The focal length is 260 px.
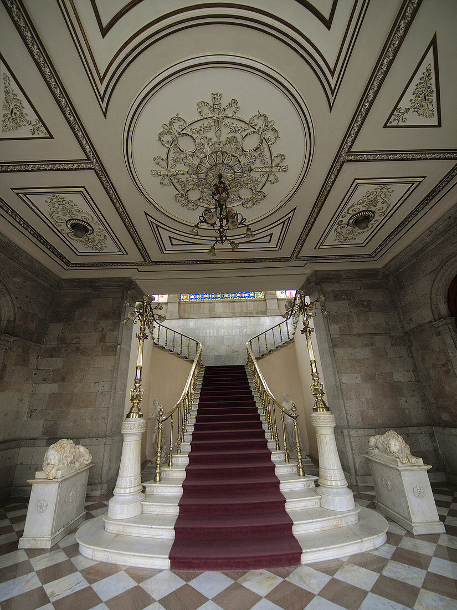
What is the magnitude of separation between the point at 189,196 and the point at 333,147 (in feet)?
6.61

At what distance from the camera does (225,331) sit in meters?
10.8

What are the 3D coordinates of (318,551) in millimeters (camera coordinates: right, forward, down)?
(820, 2369, 2249)

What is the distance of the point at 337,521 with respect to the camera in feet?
9.25

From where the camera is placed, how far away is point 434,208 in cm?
432

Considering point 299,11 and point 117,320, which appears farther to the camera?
point 117,320

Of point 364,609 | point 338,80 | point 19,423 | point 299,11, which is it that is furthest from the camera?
point 19,423

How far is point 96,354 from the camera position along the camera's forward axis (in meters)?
5.38

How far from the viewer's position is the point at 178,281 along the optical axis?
6.20 m

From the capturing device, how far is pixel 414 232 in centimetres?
487

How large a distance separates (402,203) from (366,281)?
81.2 inches

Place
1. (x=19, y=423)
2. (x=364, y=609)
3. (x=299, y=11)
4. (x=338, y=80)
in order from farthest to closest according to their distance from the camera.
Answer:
(x=19, y=423) > (x=338, y=80) > (x=299, y=11) > (x=364, y=609)

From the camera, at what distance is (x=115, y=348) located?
5410mm

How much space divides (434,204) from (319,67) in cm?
312

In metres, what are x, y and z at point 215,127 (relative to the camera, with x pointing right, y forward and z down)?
(-0.15, 2.97, -2.03)

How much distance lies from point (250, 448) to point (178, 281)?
3825 mm

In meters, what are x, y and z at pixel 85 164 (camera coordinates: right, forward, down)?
(-1.84, 3.34, -1.81)

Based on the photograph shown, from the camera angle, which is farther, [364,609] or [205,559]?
[205,559]

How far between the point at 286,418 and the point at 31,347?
5.47 metres

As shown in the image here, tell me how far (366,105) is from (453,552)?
14.6ft

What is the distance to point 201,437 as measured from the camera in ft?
15.3

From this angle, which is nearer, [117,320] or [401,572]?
[401,572]

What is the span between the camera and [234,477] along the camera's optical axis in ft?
11.7
